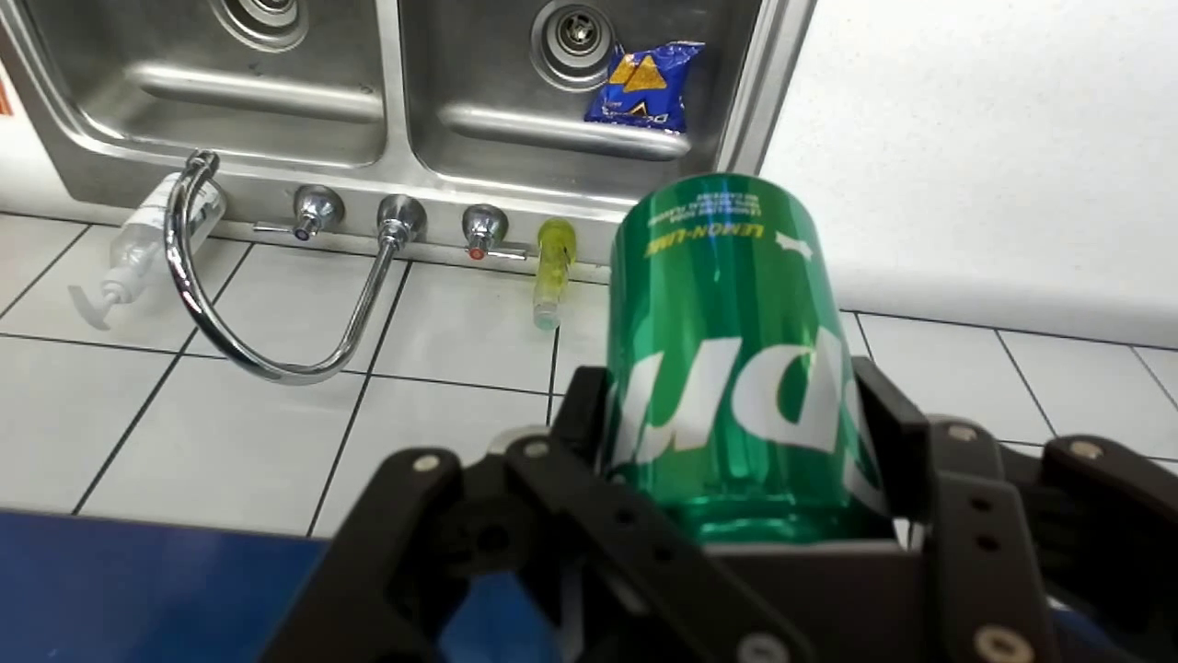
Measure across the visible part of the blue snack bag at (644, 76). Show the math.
Physical size ≈ 9.5 cm
Edges: (638, 126), (648, 49)
Apparent size = √((648 - 638)² + (126 - 49)²) = 78 px
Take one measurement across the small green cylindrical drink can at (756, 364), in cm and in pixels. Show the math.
Physical size ≈ 5.1 cm
Edges: (610, 401), (844, 343)
Apparent size = √((844 - 610)² + (401 - 343)²) = 241 px
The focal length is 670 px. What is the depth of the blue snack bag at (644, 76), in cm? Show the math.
Distance = focal length × physical size / apparent size = 670 × 9.5 / 78 = 81.6 cm
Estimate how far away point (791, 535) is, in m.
0.12
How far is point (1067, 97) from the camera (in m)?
0.71
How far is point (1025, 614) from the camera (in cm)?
7.4
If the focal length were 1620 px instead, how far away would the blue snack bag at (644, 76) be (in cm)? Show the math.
Distance = focal length × physical size / apparent size = 1620 × 9.5 / 78 = 197.3 cm
